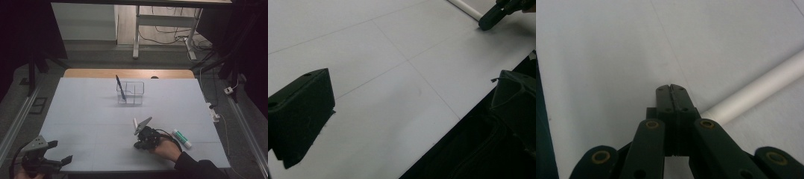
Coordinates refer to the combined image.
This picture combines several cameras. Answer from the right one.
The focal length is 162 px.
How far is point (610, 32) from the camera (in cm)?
13.4
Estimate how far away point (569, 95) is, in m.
0.13
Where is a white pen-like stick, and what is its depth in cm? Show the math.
Position in the image: (758, 89)
Opposite edges: (756, 79), (767, 97)
Size in pixels = √((767 − 756)² + (97 − 79)²) = 21 px
Actual size ≈ 1.3 cm
Distance = focal length × actual size / size in pixels = 162 × 1.3 / 21 = 10.0 cm
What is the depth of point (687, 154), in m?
0.08
